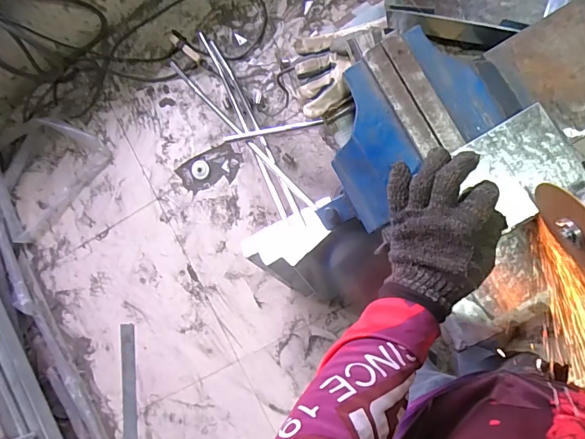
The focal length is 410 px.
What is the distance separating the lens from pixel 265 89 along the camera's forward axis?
128.6 cm

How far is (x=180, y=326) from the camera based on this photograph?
135.3 cm

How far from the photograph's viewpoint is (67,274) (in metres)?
1.405

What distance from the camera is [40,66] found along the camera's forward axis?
1.250 meters

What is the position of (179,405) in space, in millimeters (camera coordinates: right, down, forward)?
(-373, 614, 1363)

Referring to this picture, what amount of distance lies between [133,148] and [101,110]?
0.533 feet

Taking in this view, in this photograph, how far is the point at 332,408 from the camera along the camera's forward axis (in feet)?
1.027

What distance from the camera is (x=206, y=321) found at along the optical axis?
135.3cm

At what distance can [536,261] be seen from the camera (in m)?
0.657

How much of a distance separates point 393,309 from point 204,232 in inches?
40.13

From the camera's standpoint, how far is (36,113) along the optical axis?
135.4 cm

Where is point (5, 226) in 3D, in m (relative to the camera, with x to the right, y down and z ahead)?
(-0.943, 0.024, 1.357)

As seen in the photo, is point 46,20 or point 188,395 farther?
point 188,395

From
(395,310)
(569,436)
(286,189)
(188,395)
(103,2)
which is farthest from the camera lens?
(188,395)

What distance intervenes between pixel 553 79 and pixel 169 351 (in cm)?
127.8

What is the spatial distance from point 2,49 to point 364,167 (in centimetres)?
119.9

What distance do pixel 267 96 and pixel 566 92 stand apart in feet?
3.009

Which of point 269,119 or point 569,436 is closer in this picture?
point 569,436

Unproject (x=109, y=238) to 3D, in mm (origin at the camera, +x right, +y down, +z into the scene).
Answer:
(-611, 64, 1378)

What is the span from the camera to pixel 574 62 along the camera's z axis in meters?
0.493

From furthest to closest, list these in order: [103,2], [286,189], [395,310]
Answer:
[103,2] > [286,189] > [395,310]

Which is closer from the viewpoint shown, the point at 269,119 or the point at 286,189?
the point at 286,189

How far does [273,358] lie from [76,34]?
1.174 m
